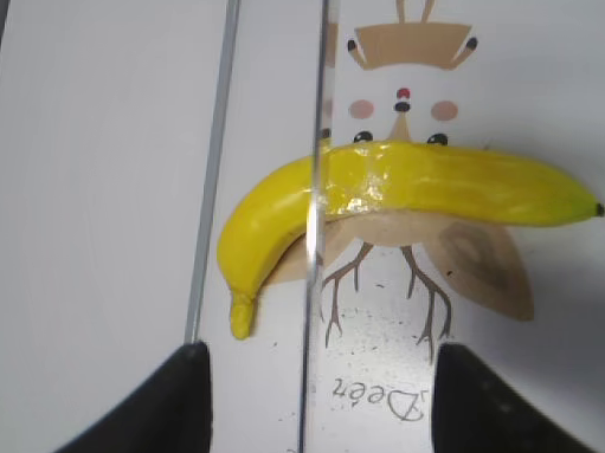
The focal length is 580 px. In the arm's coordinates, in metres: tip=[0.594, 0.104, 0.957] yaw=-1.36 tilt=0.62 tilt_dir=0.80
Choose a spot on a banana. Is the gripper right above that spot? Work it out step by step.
Banana: pixel (401, 185)
Spot straight below the gripper: (449, 352)
Error right in the picture ≈ -0.014 m
Error up in the picture ≈ 0.076 m
Picture right, in the arm's axes = (cos(yaw), sin(yaw)) = (cos(-1.36), sin(-1.36)) = (0.209, -0.978)
Picture up, in the arm's axes = (-sin(yaw), cos(yaw)) = (0.978, 0.209)
Move = error right · picture right + error up · picture up = -0.014 · (0.209, -0.978) + 0.076 · (0.978, 0.209) = (0.071, 0.030) m
Target = tip + move = (0.594, 0.104) + (0.071, 0.030) = (0.665, 0.134) m
Length of the move = √(0.071² + 0.030²) = 0.077 m
Lined up (within 0.02 m)? 0.077 ≥ 0.02, so no
